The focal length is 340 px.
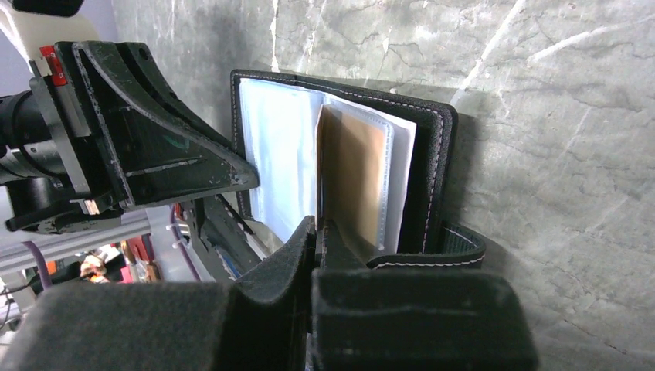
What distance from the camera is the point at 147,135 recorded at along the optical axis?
209mm

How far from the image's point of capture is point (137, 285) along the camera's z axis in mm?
34

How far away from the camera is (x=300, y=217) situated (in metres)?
0.193

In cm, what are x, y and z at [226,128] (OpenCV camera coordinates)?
(-8.7, -4.5, 27.4)

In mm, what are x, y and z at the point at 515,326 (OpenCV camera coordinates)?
(17, 13, 31)

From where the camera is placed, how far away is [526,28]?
0.091 meters

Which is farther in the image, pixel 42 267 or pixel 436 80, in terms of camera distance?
pixel 42 267

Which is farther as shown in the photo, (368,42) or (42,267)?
(42,267)

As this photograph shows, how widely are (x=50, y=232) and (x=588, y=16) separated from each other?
44.1cm

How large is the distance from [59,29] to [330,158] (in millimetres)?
176

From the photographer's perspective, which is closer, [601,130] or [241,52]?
[601,130]

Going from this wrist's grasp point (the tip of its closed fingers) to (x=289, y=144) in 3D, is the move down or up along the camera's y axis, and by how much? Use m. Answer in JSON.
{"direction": "up", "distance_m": 0.040}

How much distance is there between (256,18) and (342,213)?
0.420ft

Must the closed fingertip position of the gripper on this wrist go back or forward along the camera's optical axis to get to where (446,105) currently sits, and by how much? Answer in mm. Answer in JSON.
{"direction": "back", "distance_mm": 41}

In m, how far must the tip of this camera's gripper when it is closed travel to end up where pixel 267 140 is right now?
0.073

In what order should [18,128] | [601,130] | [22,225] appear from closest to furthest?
[601,130] → [18,128] → [22,225]

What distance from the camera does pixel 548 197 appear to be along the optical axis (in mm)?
96

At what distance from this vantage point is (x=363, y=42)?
0.451 ft

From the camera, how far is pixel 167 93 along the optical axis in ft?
0.732

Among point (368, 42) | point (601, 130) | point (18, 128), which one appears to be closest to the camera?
point (601, 130)

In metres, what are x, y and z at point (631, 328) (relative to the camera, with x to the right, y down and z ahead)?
(0.078, 0.038, 0.087)

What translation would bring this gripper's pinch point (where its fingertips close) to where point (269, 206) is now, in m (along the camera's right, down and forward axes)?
(-0.036, -0.004, 0.069)

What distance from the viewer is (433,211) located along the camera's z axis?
11.8cm

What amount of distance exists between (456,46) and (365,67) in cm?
4.2

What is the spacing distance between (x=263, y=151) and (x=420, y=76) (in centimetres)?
11.4

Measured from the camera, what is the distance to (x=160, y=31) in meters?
0.357
